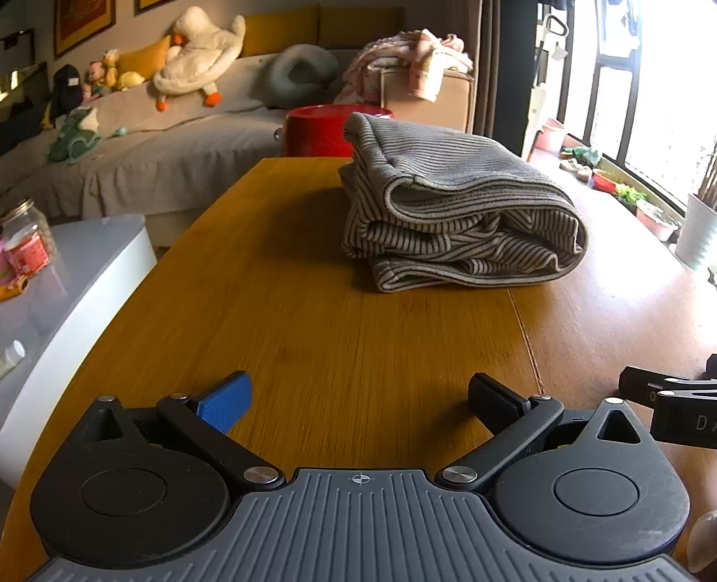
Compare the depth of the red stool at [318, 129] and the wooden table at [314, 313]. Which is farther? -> red stool
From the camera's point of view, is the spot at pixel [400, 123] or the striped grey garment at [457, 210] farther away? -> spot at pixel [400, 123]
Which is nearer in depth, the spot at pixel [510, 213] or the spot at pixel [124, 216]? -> spot at pixel [510, 213]
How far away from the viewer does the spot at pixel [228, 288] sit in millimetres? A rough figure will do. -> 217
